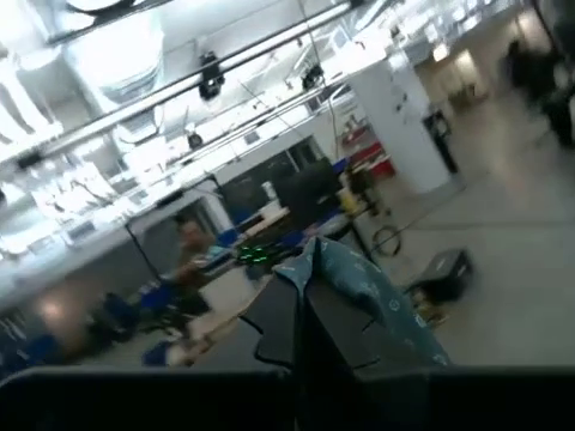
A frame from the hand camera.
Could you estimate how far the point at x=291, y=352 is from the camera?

approximately 64 mm

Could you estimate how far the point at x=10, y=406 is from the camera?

approximately 34 mm

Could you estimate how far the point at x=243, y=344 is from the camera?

approximately 65 mm

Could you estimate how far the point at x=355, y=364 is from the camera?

approximately 60 mm

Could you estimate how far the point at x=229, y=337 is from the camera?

approximately 68 mm

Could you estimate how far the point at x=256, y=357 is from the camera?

approximately 60 mm

